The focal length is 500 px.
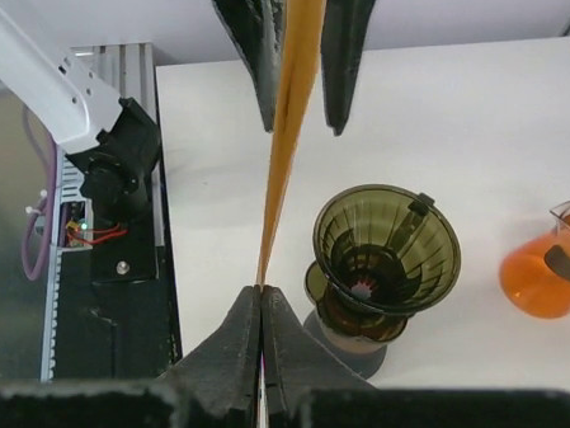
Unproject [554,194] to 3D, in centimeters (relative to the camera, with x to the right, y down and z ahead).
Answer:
(35.5, -2.5, 66.6)

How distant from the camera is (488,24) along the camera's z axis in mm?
861

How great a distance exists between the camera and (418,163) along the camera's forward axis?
67.9 centimetres

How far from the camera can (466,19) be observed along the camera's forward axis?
847 millimetres

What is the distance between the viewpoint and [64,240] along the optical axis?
56.4cm

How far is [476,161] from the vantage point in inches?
27.11

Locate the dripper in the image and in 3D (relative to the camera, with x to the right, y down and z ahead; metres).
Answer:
(385, 249), at (0.082, 0.029, 0.409)

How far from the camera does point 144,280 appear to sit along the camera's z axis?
54.1 cm

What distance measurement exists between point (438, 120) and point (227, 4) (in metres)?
0.572

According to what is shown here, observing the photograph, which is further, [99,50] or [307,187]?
[99,50]

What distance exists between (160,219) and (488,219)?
1.335 feet

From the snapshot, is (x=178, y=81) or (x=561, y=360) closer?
(x=561, y=360)

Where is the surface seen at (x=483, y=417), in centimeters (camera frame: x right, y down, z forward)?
(1.3, 1.4, 3.3)

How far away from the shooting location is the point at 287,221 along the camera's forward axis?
60.6 centimetres

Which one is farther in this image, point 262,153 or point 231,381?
point 262,153

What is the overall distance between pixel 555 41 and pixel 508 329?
562 mm

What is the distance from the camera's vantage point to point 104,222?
570 mm

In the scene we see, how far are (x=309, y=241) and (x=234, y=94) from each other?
0.267 meters

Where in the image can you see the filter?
[293, 84]
